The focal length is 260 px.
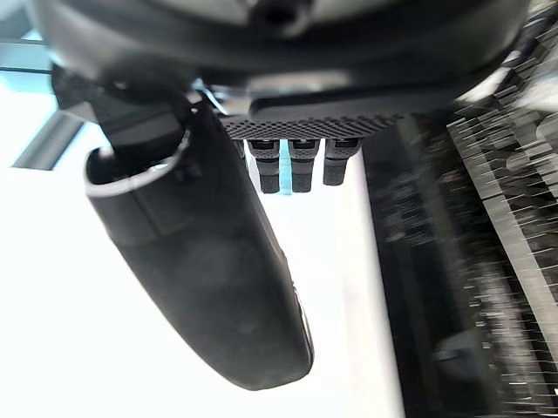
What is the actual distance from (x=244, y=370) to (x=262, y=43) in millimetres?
87

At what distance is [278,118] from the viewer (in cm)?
6.0

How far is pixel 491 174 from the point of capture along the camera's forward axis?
0.400 metres

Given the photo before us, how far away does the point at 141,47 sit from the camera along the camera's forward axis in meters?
0.043

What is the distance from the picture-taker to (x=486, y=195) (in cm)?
38.8

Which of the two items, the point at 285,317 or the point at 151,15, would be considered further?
the point at 285,317

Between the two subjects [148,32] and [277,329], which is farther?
[277,329]

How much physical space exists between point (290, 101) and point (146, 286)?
5.3cm

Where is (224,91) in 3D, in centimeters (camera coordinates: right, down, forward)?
(-1.2, -2.4, 5.1)

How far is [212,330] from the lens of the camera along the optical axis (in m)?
0.071

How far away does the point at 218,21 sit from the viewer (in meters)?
0.040

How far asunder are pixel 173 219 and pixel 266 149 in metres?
0.079

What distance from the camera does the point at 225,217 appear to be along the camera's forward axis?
60 mm

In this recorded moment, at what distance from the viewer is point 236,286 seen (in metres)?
0.067

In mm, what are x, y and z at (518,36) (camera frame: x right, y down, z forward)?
(43, -32, 47)

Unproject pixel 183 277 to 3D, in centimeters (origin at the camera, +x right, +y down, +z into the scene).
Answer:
(-2.3, 1.5, 6.2)

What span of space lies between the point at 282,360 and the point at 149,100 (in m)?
0.082

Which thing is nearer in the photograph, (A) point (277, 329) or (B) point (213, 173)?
(B) point (213, 173)

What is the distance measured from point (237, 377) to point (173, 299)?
0.129ft

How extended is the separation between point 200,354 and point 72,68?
0.244ft

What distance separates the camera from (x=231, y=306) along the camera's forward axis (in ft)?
0.226
